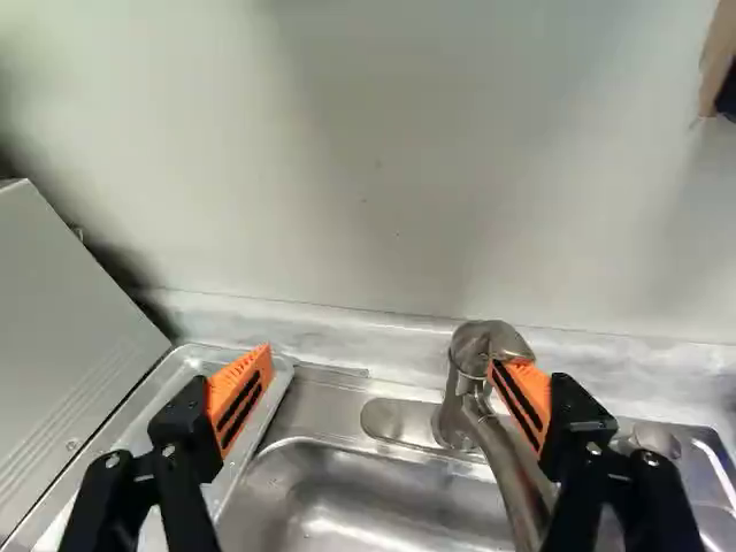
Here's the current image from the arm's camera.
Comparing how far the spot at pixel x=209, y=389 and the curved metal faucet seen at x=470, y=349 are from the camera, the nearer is the spot at pixel x=209, y=389.
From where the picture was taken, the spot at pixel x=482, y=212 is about 275 mm away.
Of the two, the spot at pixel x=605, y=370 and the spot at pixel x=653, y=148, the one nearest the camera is the spot at pixel x=653, y=148.
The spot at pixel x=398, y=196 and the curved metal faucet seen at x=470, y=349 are 165 mm apart.
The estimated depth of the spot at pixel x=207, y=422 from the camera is 115 mm.
